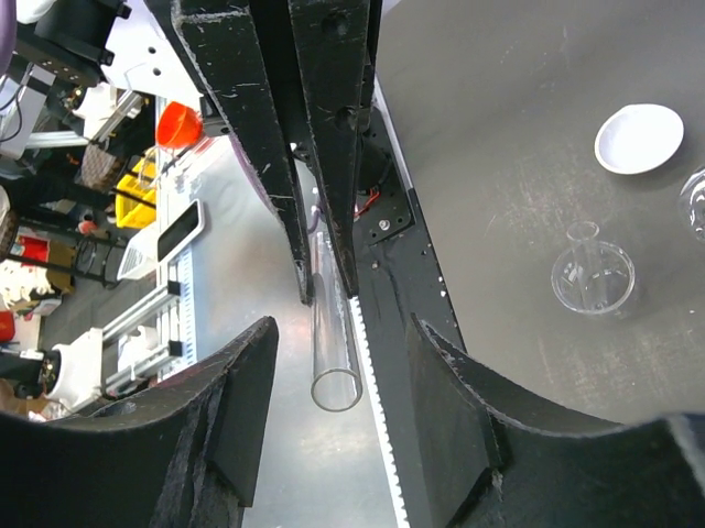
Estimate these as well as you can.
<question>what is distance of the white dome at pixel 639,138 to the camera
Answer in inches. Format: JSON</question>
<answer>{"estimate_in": 14.8}</answer>
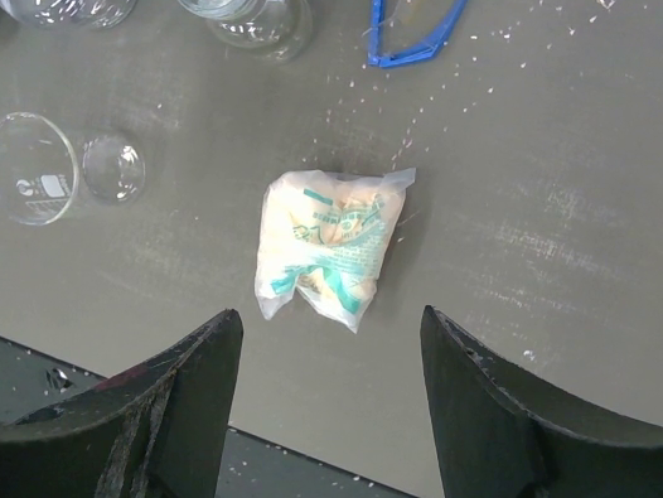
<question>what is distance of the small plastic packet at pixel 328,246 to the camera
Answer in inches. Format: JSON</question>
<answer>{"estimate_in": 10.4}</answer>
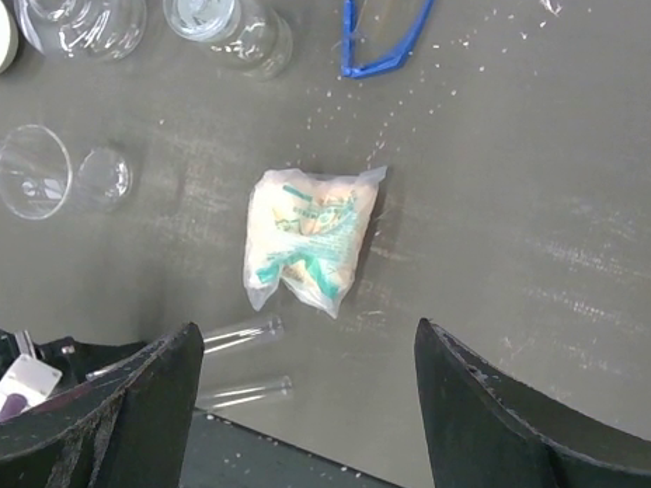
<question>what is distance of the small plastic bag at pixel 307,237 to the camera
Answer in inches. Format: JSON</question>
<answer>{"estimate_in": 12.7}</answer>
